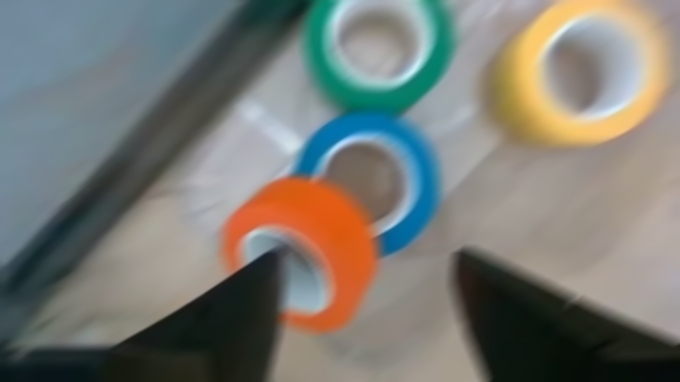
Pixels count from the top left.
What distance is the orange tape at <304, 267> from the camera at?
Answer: 15.6 centimetres.
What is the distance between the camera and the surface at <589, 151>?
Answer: 19.1 centimetres.
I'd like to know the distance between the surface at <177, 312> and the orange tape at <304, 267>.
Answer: 8.8 centimetres.
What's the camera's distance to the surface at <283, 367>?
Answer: 19.5 centimetres.
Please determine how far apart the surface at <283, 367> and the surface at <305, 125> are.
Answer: 11.9 centimetres.
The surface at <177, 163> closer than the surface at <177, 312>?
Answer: No.
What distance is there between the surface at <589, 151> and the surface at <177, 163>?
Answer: 19.8 centimetres.
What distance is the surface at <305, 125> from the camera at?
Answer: 19.1 centimetres.
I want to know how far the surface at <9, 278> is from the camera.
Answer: 17.6 centimetres.
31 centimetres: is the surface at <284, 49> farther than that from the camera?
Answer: No.
